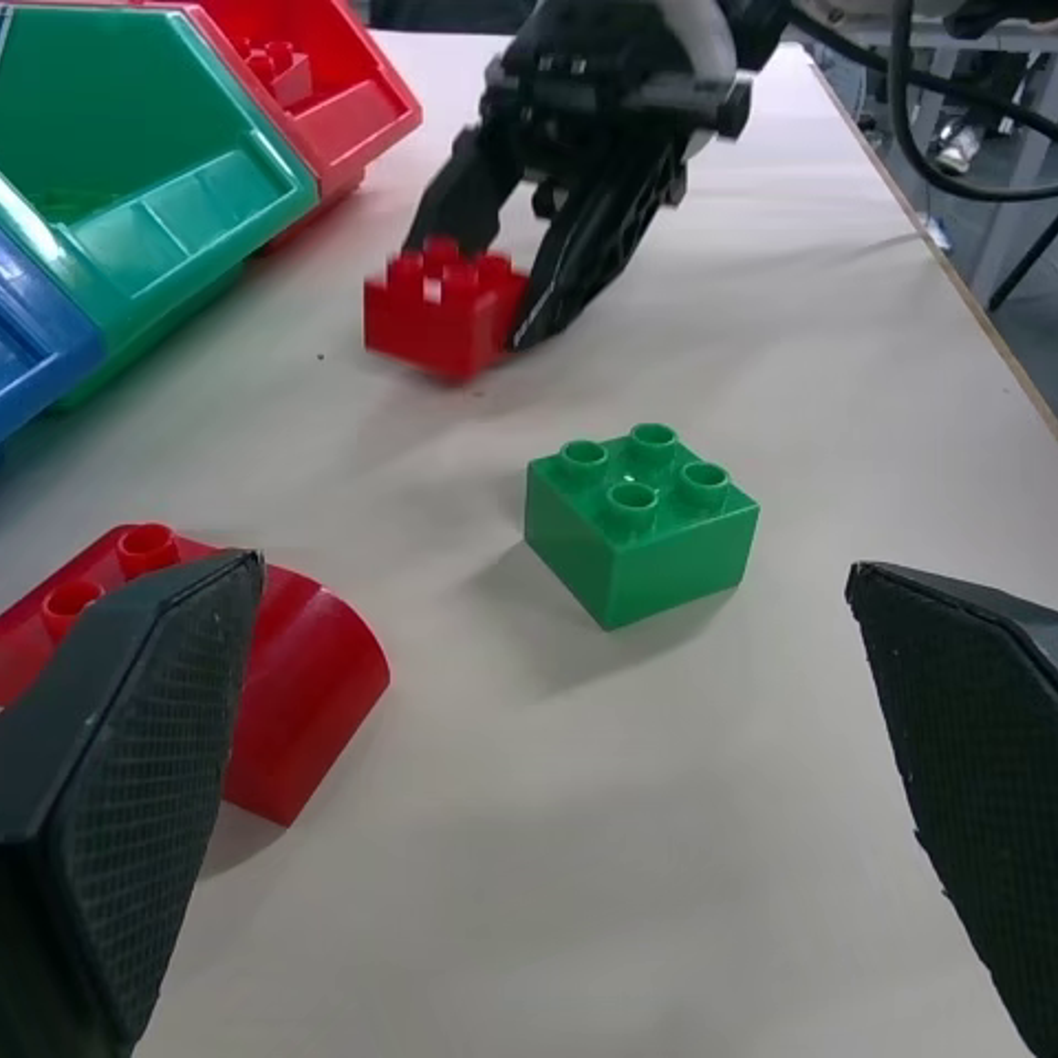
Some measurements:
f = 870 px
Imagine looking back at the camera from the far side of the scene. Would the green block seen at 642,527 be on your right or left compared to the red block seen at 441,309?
left
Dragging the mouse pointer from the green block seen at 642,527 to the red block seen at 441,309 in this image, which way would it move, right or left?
left
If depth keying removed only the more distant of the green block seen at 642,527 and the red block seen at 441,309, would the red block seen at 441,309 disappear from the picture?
yes
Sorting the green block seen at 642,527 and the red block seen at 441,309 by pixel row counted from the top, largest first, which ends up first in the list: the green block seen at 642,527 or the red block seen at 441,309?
the green block
